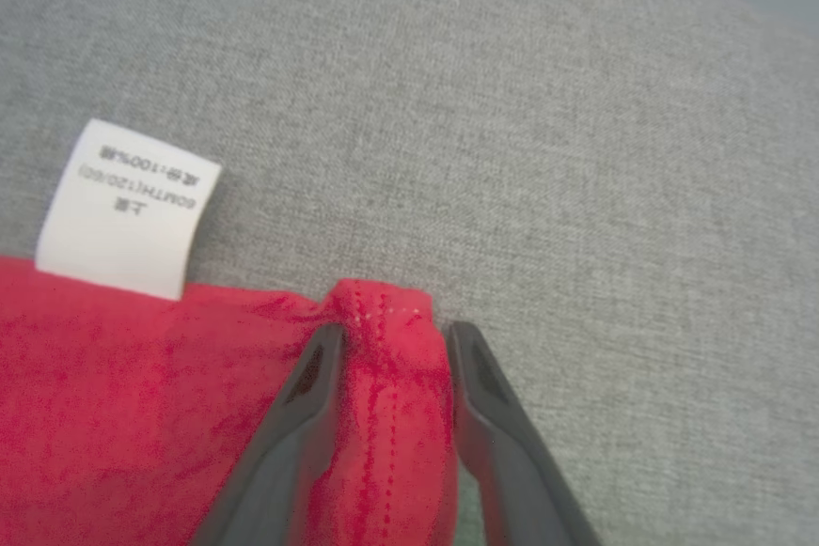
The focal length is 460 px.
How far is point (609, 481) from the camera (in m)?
0.098
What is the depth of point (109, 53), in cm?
10.4
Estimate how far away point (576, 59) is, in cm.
12.9
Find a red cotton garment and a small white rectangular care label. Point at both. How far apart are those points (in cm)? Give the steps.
Red cotton garment: pixel (25, 406), depth ≈ 8.7 cm
Small white rectangular care label: pixel (134, 190), depth ≈ 8.3 cm
Offset in the image plane ≈ 4.7 cm
Depth offset = 8.7 − 8.3 = 0.4 cm
Total distance = √(offset in the image plane² + depth offset²) = √(4.7² + 0.4²) = 4.7 cm
